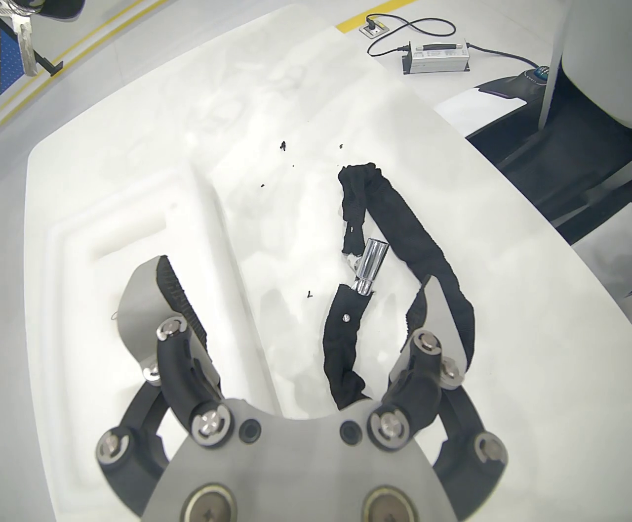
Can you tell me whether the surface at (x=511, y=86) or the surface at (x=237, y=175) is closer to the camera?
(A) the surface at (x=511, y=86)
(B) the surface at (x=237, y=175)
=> B
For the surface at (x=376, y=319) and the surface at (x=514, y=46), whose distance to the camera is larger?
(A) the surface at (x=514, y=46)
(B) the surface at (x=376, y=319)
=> A
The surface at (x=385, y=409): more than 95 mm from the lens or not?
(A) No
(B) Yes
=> A
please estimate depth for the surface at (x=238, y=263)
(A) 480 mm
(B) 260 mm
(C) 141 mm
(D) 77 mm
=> B
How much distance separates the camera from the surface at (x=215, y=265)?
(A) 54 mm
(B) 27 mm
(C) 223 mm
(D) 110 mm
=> C
